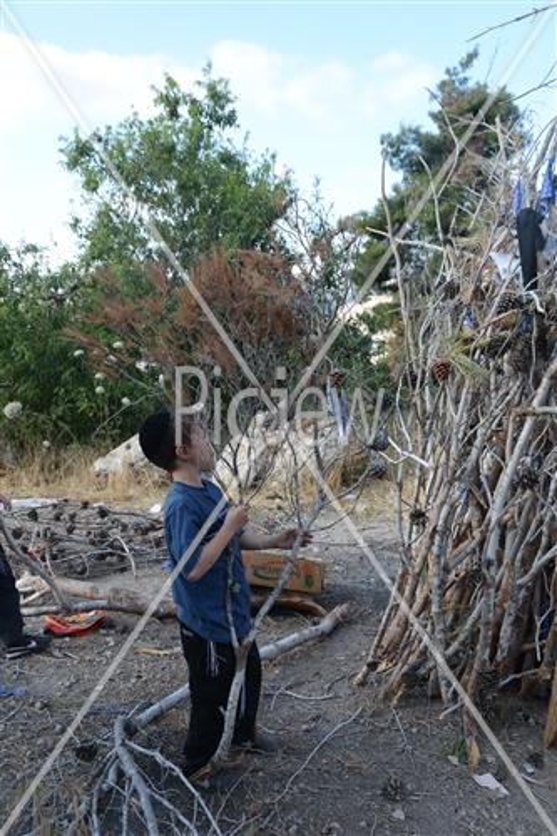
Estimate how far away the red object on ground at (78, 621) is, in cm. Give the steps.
Edge pixels: (44, 627), (104, 621)
Physical span ≈ 32.3 cm
Apparent span = sqrt((104 - 44)^2 + (627 - 621)^2) = 60 px
Focal length ≈ 810 px
Distance from the camera = focal length * physical span / apparent span = 810 * 32.3 / 60 = 436.0 cm
